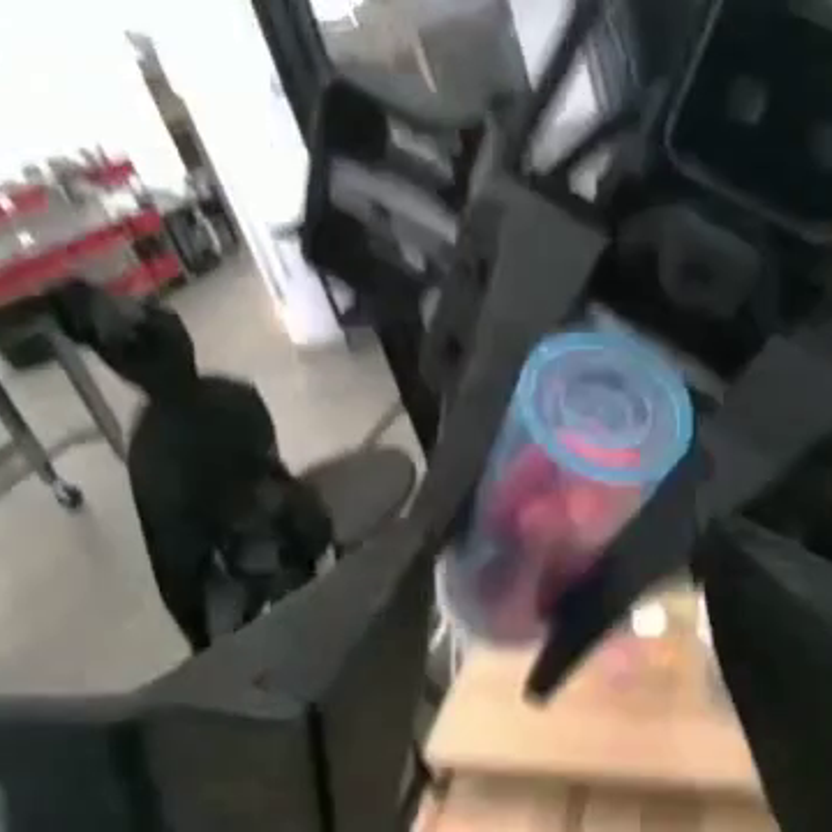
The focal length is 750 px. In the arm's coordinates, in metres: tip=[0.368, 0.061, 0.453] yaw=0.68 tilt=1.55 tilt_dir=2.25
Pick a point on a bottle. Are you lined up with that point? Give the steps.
Bottle: pixel (560, 472)
Spot straight below the gripper: (584, 579)
Gap right in the image ≈ 0.001 m
Gap up in the image ≈ -0.016 m (measured in the arm's xy plane; from this camera angle, the point appears above the landing spot)
Image right, in the arm's axes = (cos(yaw), sin(yaw)) = (cos(0.68), sin(0.68)) = (0.778, 0.629)
Image up, in the arm's axes = (-sin(yaw), cos(yaw)) = (-0.629, 0.778)
Move = gap right × image right + gap up × image up = 0.001 × (0.778, 0.629) + (-0.016) × (-0.629, 0.778) = (0.011, -0.012) m
New position = tip + move = (0.368, 0.061) + (0.011, -0.012) = (0.379, 0.049) m
Length of the move = √(0.011² + (-0.012)²) = 0.016 m
Lined up (within 0.02 m)? 0.016 < 0.02, so yes
